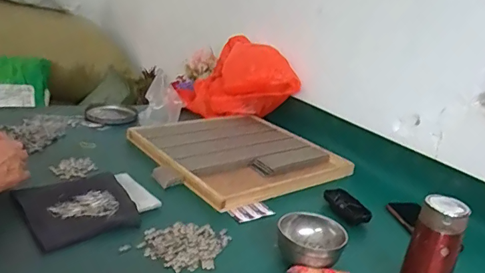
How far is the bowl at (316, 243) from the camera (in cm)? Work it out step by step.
Endpoints: (277, 239), (348, 239)
Real size: about 11.3 cm
Size in pixels = 348 - 277 = 71 px
Focal length: about 440 px
Distance = focal length * real size / size in pixels = 440 * 11.3 / 71 = 70.0 cm
